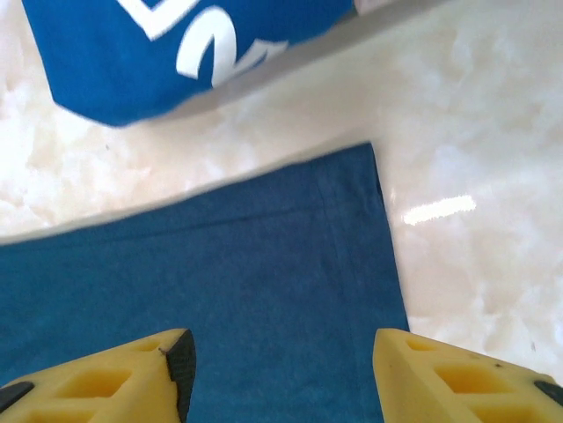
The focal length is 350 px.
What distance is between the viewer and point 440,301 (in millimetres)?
152

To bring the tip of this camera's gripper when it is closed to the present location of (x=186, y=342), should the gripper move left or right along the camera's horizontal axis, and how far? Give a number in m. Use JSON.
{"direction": "left", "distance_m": 0.025}

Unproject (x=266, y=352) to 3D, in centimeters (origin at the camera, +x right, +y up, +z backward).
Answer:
(-0.7, -6.7, -16.9)

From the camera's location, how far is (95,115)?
13.8 centimetres

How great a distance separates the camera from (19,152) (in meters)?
0.193

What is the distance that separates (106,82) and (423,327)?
0.164 meters

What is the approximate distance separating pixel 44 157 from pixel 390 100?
184mm

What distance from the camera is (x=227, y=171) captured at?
16.8cm

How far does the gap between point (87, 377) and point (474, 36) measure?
0.174 m

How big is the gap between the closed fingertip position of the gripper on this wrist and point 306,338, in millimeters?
76

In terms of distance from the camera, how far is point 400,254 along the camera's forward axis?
154 mm

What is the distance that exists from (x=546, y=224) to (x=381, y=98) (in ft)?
0.281

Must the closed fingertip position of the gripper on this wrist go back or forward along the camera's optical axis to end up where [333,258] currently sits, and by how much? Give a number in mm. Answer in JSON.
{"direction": "forward", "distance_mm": 65}

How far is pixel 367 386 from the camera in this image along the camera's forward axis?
0.160m

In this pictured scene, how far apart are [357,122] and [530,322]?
11.3 centimetres

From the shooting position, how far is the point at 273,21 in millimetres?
109

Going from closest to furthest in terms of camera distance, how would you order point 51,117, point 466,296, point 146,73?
point 146,73 < point 466,296 < point 51,117

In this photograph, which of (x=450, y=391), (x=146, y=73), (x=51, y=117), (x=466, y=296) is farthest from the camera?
(x=51, y=117)

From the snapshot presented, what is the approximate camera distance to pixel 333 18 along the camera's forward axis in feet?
0.370

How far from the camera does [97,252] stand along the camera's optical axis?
185 mm

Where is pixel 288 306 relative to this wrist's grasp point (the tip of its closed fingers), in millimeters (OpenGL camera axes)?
(3, -8, -72)

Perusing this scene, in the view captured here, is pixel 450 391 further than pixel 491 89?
No

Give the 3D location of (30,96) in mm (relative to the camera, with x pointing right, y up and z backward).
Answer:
(-138, 65, -188)

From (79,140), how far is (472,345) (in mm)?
218

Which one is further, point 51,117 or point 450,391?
point 51,117

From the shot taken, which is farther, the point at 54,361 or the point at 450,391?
the point at 54,361

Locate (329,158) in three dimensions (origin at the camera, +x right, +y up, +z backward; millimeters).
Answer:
(21, 25, -155)
